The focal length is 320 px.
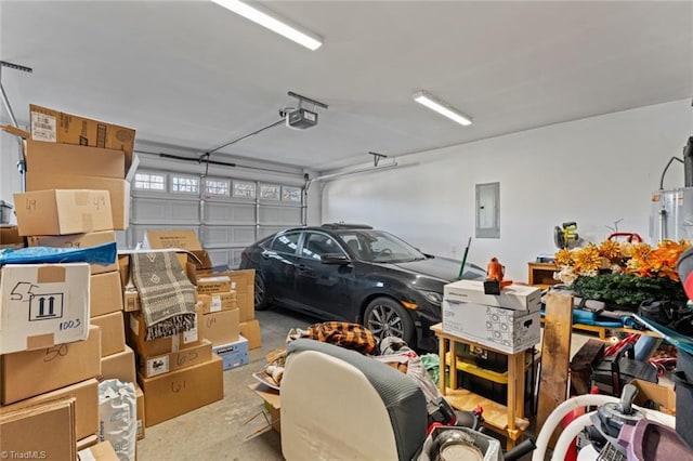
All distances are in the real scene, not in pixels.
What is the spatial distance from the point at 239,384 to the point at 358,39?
2895 millimetres

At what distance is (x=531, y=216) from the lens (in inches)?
193

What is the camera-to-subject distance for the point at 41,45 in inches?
103

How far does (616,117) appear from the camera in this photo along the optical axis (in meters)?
4.12

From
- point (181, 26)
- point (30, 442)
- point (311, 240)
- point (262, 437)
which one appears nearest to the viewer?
point (30, 442)

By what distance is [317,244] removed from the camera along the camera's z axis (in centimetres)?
378

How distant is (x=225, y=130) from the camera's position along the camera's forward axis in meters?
5.09

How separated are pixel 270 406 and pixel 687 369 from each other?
6.09 ft

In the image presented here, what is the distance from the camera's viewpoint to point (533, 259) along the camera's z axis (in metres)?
4.88

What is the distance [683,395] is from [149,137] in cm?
672

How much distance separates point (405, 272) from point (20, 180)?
216 inches

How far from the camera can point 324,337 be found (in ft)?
6.41

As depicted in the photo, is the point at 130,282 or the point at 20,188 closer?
the point at 130,282

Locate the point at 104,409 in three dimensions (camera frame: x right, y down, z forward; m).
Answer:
(-1.17, 0.86, 1.52)

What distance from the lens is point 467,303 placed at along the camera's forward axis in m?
1.58

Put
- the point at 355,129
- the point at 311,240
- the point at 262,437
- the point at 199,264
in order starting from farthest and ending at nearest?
the point at 355,129 → the point at 311,240 → the point at 199,264 → the point at 262,437

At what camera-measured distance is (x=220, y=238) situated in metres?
6.73

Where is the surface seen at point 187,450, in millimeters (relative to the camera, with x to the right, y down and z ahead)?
(-869, 1207, 1732)

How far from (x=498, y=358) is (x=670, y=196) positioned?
3.07 m

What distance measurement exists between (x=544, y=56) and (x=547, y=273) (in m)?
2.68

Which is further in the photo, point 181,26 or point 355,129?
point 355,129

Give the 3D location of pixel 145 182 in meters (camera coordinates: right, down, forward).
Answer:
(-3.71, -0.89, 5.84)

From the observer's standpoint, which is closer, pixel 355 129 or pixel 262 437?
pixel 262 437
